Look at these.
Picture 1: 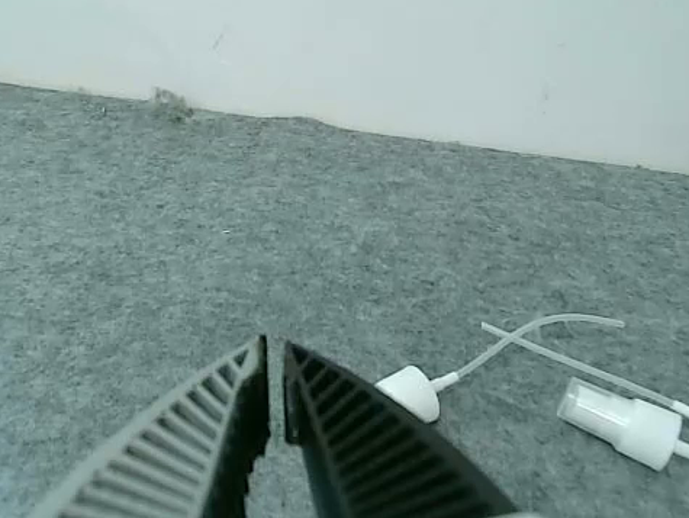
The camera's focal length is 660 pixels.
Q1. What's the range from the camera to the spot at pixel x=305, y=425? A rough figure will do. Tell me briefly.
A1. I'd estimate 4 in.

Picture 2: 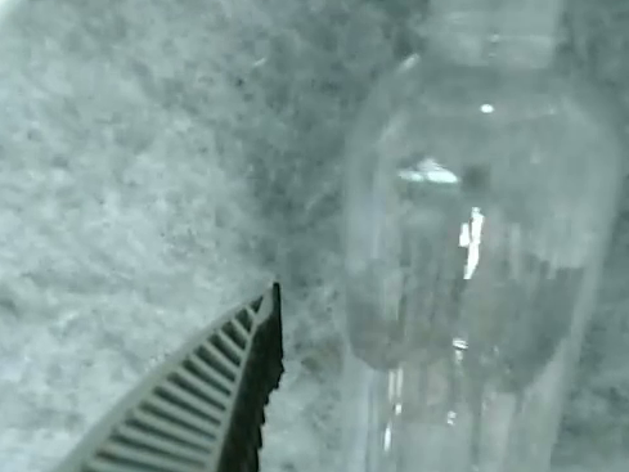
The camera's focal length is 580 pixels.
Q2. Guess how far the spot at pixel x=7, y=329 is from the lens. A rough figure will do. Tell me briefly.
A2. Depth: 5 in.

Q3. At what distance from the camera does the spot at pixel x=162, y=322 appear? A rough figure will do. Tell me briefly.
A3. The camera is 5 in from the spot at pixel x=162, y=322.

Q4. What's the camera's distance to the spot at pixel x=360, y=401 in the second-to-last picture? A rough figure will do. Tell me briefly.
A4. Maybe 4 in.

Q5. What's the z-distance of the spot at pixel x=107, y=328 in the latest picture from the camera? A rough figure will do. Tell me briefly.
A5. I'd estimate 5 in.

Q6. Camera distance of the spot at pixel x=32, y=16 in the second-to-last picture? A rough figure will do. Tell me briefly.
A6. 21 in.

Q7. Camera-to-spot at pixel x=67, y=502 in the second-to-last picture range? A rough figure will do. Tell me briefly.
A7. That's 3 in.

